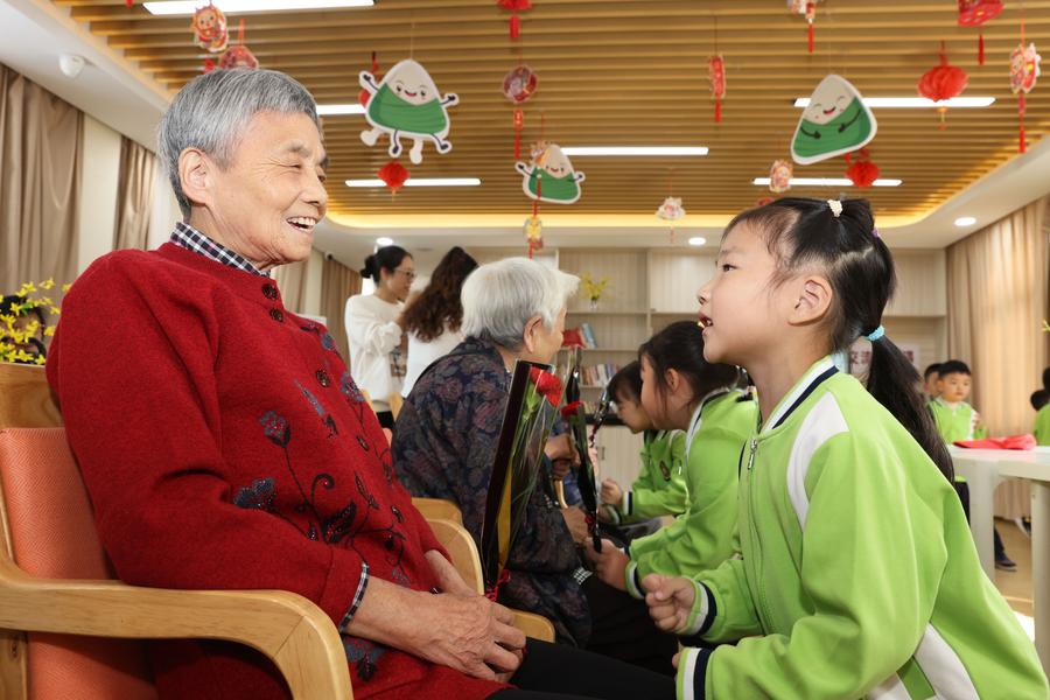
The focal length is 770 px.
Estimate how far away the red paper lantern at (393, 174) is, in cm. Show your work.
Endpoints: (384, 164), (403, 185)
Actual size ≈ 21.1 cm
Size in pixels = sqrt((403 - 384)^2 + (185 - 164)^2) = 28 px
Depth = focal length * actual size / size in pixels = 770 * 21.1 / 28 = 580.3 cm
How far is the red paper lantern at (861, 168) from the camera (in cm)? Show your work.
Endpoints: (862, 148), (862, 188)
Actual size ≈ 26.5 cm
Size in pixels = 188 - 148 = 40 px
Depth = focal length * actual size / size in pixels = 770 * 26.5 / 40 = 510.1 cm
